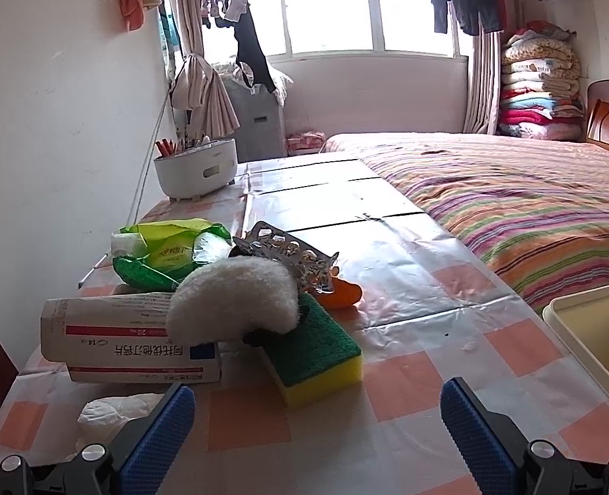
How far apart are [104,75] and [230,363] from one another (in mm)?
1110

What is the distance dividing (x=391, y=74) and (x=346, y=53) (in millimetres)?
423

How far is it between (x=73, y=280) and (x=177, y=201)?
0.332 m

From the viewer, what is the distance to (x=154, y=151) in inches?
51.56

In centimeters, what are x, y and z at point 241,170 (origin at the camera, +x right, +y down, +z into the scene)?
(-19.5, -24.1, 100.2)

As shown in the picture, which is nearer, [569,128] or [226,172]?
[226,172]

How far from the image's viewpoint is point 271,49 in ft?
7.847

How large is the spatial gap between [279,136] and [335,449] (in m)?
2.226

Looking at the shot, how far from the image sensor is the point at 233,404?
0.213 meters

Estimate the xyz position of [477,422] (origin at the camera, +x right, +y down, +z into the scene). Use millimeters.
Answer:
(49, 49, 75)

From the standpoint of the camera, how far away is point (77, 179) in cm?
73.3

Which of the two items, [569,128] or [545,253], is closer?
[545,253]

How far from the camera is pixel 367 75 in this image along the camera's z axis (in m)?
2.535

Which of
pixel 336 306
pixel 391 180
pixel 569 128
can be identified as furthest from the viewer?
pixel 569 128

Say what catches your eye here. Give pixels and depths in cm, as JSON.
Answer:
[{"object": "striped cover", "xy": [561, 206], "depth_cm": 47.7}, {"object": "green wrapper", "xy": [167, 249], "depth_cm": 31.7}, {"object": "yellow-green sponge", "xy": [313, 357], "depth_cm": 21.1}, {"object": "crumpled tissue", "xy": [108, 411], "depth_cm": 16.8}, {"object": "silver blister pack", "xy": [286, 252], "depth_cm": 26.9}, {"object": "checked table", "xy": [264, 465], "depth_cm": 16.6}]

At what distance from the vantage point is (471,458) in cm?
7.4

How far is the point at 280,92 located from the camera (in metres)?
2.038

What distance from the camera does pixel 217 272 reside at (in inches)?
9.18
